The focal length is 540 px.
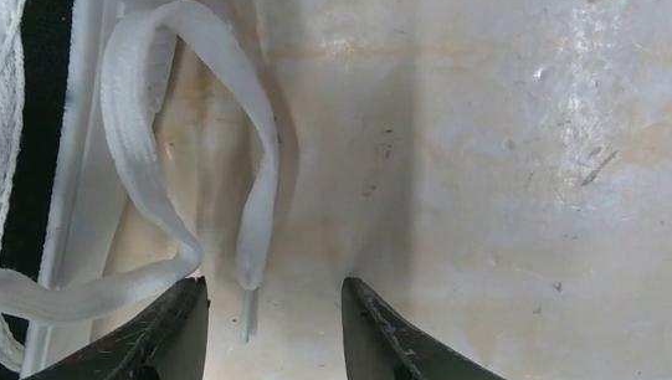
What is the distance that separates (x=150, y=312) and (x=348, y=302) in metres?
0.050

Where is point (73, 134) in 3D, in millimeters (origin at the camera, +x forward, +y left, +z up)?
(107, 55, 12)

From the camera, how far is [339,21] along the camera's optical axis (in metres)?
0.130

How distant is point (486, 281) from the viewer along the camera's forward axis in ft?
0.480

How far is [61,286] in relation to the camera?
0.408 ft

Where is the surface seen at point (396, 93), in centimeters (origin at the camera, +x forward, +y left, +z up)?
(13.4, -1.4, 2.3)

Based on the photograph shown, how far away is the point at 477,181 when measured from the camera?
0.138 metres

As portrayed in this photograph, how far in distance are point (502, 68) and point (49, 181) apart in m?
0.104

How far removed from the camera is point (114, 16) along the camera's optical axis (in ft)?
0.345

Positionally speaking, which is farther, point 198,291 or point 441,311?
point 441,311

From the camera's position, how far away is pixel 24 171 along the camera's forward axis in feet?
0.342

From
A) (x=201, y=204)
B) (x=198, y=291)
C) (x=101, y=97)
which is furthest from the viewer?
(x=201, y=204)

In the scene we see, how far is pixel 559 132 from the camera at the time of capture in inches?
5.20

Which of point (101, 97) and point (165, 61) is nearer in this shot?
point (101, 97)

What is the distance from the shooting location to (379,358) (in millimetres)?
93

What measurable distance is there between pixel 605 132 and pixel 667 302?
0.159 ft

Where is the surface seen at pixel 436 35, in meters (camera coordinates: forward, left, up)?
(0.128, -0.023, 0.036)

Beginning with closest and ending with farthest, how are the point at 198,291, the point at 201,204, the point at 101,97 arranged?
the point at 101,97 → the point at 198,291 → the point at 201,204

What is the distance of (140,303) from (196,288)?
0.040 meters

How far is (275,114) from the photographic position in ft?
0.455

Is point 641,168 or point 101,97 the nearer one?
point 101,97

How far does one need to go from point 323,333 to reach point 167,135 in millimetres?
73

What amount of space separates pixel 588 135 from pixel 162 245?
4.57 inches
